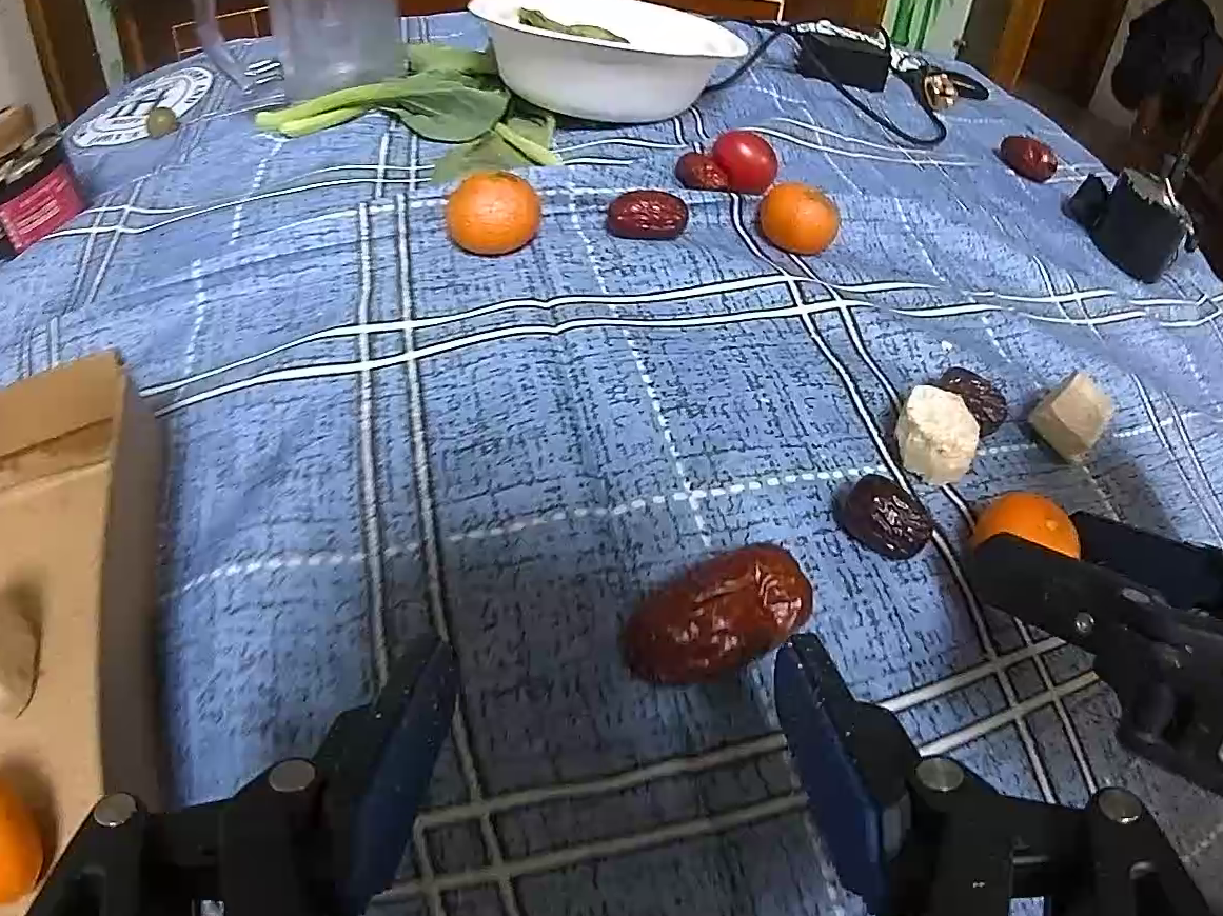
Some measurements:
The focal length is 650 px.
Input: Suppose a cable pulls the dark fruit seen at x=880, y=515 and the red tomato seen at x=745, y=154 toward the lens at the same speed. Does the dark fruit seen at x=880, y=515 arrive first?
Output: yes
Input: At a constant speed, which of the dark fruit seen at x=880, y=515 or the red tomato seen at x=745, y=154 would the camera reach sooner if heading straight for it?
Output: the dark fruit
Input: Discarding the one that sits higher in the picture, which of the dark fruit seen at x=880, y=515 or the red tomato seen at x=745, y=154 is kept?
Output: the dark fruit
